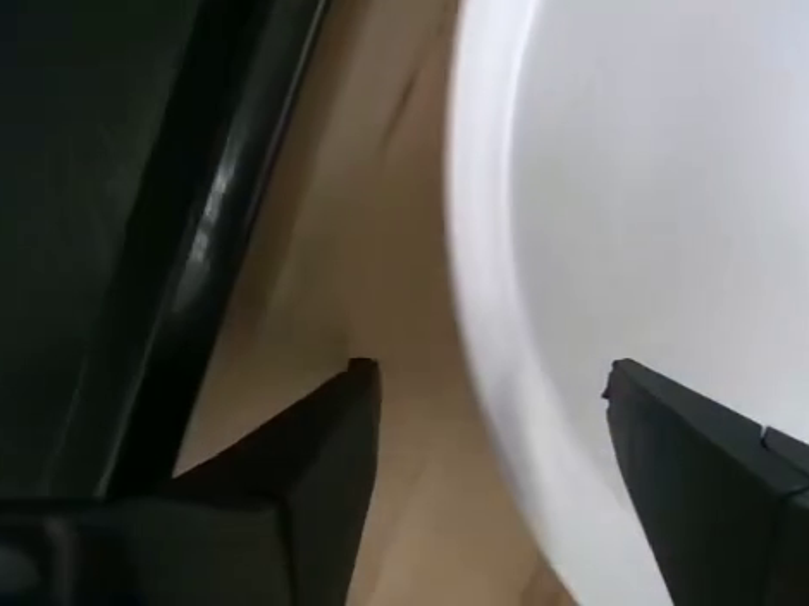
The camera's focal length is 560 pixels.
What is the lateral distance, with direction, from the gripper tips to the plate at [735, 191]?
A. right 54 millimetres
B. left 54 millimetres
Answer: A
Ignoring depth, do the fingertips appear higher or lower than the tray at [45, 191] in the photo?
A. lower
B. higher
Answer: A
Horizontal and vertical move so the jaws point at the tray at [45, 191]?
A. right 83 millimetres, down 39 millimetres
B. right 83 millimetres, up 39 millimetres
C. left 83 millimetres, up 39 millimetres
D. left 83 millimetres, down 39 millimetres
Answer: C
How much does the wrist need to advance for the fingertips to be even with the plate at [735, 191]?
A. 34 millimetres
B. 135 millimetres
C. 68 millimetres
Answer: A
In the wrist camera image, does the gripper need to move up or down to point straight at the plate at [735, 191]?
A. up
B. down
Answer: A
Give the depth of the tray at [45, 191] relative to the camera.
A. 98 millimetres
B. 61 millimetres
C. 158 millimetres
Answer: A
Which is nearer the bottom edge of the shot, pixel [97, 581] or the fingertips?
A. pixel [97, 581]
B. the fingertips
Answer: A
